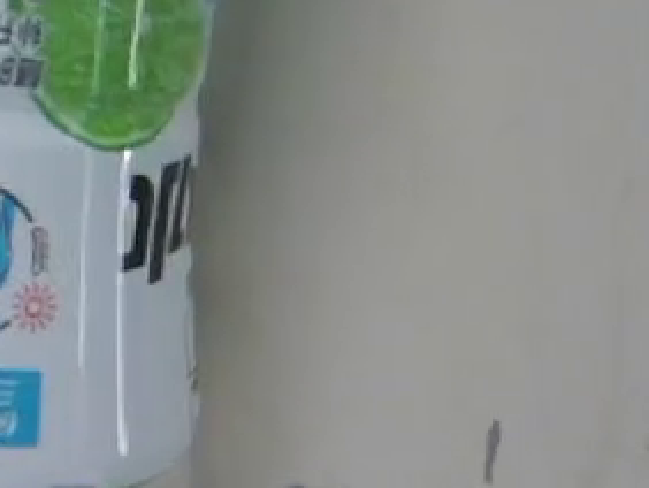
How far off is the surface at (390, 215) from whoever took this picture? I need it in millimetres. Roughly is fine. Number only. 217
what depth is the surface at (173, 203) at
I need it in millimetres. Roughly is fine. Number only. 165
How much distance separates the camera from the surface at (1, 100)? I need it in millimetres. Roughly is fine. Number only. 145
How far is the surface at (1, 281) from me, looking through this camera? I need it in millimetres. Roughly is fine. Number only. 149
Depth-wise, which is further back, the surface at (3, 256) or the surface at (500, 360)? surface at (500, 360)
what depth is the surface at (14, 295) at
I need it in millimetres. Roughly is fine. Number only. 150
